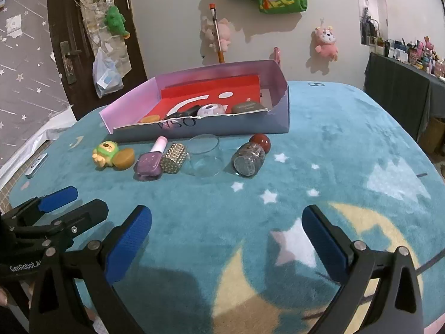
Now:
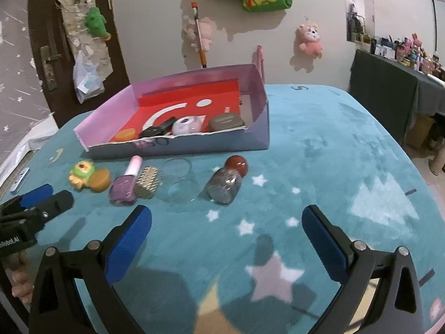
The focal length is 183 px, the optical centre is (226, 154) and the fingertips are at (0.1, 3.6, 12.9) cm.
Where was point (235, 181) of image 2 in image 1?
[260, 154]
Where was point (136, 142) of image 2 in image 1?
[163, 122]
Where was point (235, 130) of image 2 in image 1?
[258, 112]
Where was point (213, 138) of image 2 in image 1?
[238, 119]
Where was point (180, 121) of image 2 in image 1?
[205, 107]
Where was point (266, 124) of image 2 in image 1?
[287, 108]
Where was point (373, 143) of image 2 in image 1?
[386, 132]
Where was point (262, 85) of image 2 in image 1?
[281, 78]
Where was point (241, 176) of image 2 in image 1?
[264, 152]
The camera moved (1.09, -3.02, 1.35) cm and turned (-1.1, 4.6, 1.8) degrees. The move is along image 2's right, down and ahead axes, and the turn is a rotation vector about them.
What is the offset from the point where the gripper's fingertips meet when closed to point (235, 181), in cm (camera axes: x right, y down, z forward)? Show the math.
In image 1: (260, 154)
Lens distortion: small
With the camera's turn undone = (260, 154) rotated by (1.1, -4.6, -1.8) degrees = (245, 150)
Shift in y = 150 − 181 = -31 px
Pixels from centre = 150 − 154 = -4 px
Depth = (focal length × move down − pixels from centre × move ahead) ÷ shift = (183 × (-3.02) − (-4) × 1.35) ÷ (-31) = (-552.66 − (-5.4)) ÷ (-31) = -547.26 ÷ (-31) = 17.7 cm
Right of the camera = (x − centre x) × depth ÷ focal length = (235 − 226) × 17.7 ÷ 183 = 0.9 cm
Down from the camera = (y − centre y) × depth ÷ focal length = (181 − 154) × 17.7 ÷ 183 = 2.6 cm
From the fingertips = (right, down, depth) − fingertips = (0.9, 2.6, 17.7) − (0.1, 3.6, 12.9) = (0.8, -1.0, 4.8) cm
Between the fingers? no
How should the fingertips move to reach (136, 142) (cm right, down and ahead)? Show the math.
In image 1: (163, 122)
Lens distortion: small
With the camera's turn undone = (163, 122) rotated by (1.1, -4.6, -1.8) degrees = (145, 120)
Shift in y = 120 − 142 = -22 px
Pixels from centre = 120 − 154 = -34 px
Depth = (focal length × move down − pixels from centre × move ahead) ÷ shift = (183 × (-3.02) − (-34) × 1.35) ÷ (-22) = (-552.66 − (-45.9)) ÷ (-22) = -506.76 ÷ (-22) = 23.0 cm
Right of the camera ≈ -12.4 cm
Down from the camera ≈ -1.7 cm
From the fingertips = (right, down, depth) − fingertips = (-12.4, -1.7, 23.0) − (0.1, 3.6, 12.9) = (-12.5, -5.3, 10.1) cm
Between the fingers? no
